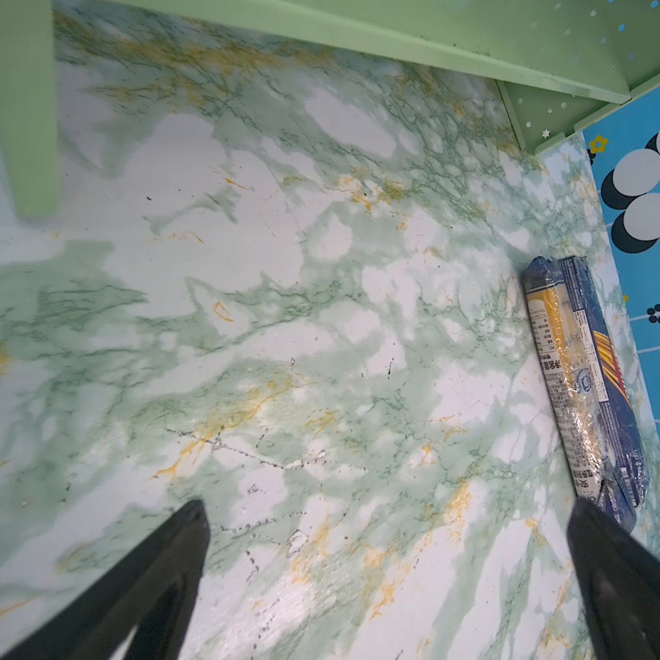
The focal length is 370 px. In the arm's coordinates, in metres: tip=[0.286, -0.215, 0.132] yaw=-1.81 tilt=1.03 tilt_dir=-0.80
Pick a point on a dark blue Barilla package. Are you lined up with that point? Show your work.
Dark blue Barilla package: pixel (618, 422)
Spot straight below the gripper: (221, 488)
Gap right in the picture: about 0.417 m
Gap up in the picture: about 0.043 m
Picture right, in the arm's axes = (cos(yaw), sin(yaw)) = (cos(-1.81), sin(-1.81)) = (-0.237, -0.972)
Picture up, in the arm's axes = (-sin(yaw), cos(yaw)) = (0.972, -0.237)
Move = gap right * picture right + gap up * picture up = 0.417 * (-0.237, -0.972) + 0.043 * (0.972, -0.237) = (-0.057, -0.416) m
Goal = tip + move = (0.286, -0.215) + (-0.057, -0.416) = (0.229, -0.631) m
Length of the move = sqrt((-0.057)^2 + (-0.416)^2) = 0.420 m
Lined up (within 0.02 m)? 0.420 >= 0.02, so no
